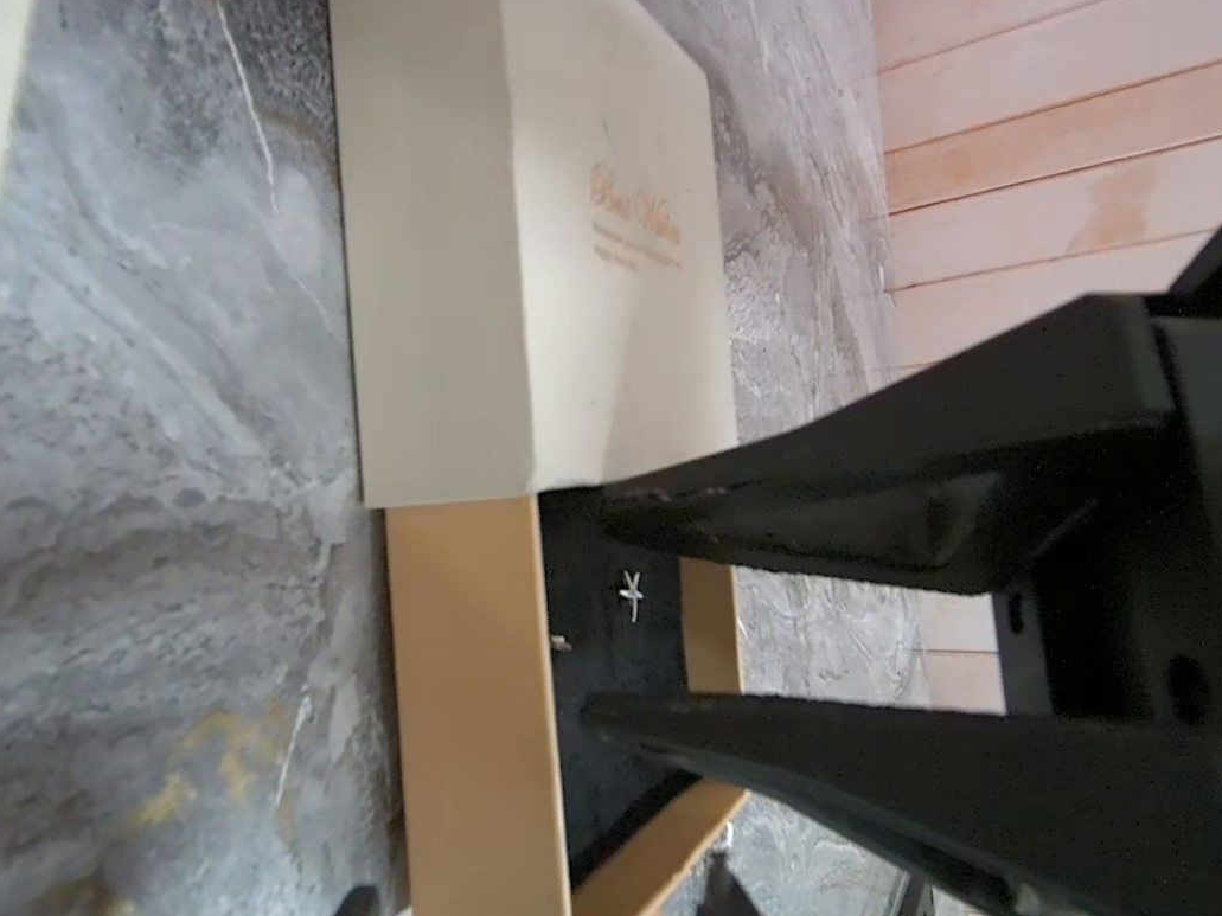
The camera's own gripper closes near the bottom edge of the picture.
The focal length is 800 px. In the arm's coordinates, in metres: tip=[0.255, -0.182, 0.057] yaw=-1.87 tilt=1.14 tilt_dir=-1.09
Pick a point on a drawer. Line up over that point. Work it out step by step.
Drawer: pixel (485, 713)
Going straight down, the gripper lands at: (300, 859)
Offset right in the picture ~ 0.017 m
Offset up in the picture ~ 0.019 m
Picture right, in the arm's axes = (cos(yaw), sin(yaw)) = (cos(-1.87), sin(-1.87)) = (-0.295, -0.956)
Picture up, in the arm's axes = (-sin(yaw), cos(yaw)) = (0.956, -0.295)
Move = offset right * picture right + offset up * picture up = 0.017 * (-0.295, -0.956) + 0.019 * (0.956, -0.295) = (0.013, -0.022) m
New position = tip + move = (0.255, -0.182) + (0.013, -0.022) = (0.268, -0.204) m
Length of the move = sqrt(0.013**2 + (-0.022)**2) = 0.026 m
Lined up before moving (within 0.02 m)? 0.026 >= 0.02, so no
